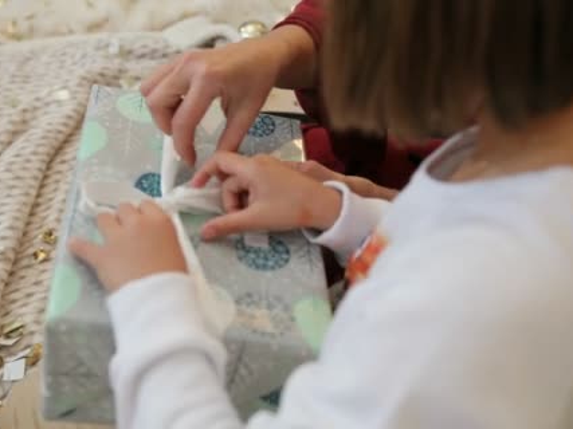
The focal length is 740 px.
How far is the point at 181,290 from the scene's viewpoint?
0.42m

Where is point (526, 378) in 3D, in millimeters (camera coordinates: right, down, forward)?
(105, 72, 328)

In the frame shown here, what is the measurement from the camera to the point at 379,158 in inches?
27.6

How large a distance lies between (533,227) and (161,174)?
0.96ft

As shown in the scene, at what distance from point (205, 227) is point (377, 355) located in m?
0.19

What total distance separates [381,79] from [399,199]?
9 centimetres

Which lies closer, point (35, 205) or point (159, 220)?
point (159, 220)

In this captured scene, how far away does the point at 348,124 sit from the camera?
1.29 feet

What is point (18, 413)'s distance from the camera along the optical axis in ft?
1.98

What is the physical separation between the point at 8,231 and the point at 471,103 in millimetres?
535

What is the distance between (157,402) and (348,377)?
0.38 feet

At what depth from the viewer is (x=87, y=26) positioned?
3.73 ft

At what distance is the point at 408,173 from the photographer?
0.70 meters

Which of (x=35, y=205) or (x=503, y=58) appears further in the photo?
(x=35, y=205)

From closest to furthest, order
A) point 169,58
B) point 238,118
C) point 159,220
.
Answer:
point 159,220
point 238,118
point 169,58

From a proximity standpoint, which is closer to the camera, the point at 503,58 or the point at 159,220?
the point at 503,58

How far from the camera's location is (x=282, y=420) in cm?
36

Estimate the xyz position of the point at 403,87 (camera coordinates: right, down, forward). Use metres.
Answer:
(0.05, -0.06, 0.35)

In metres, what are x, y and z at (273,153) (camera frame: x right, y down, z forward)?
(-0.01, -0.05, 0.60)

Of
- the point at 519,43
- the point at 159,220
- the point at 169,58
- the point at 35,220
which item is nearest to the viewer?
the point at 519,43

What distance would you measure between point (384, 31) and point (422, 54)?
20mm

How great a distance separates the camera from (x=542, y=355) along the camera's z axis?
33 centimetres

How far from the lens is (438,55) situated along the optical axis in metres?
0.33
